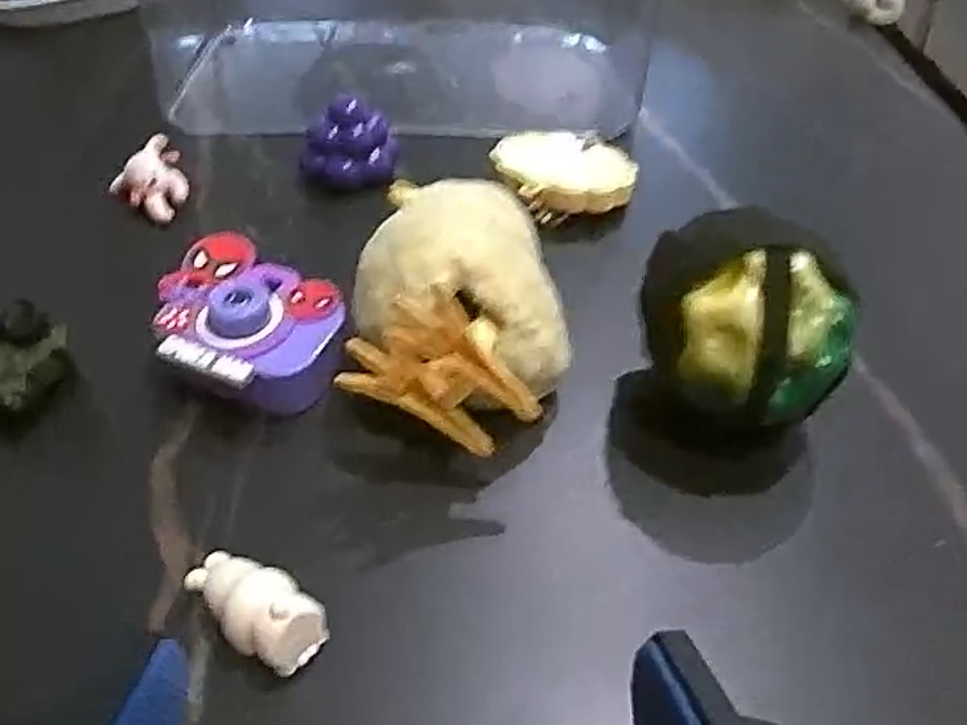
Question: The purple grape toy: how wide, in meters? Number only.
Answer: 0.037

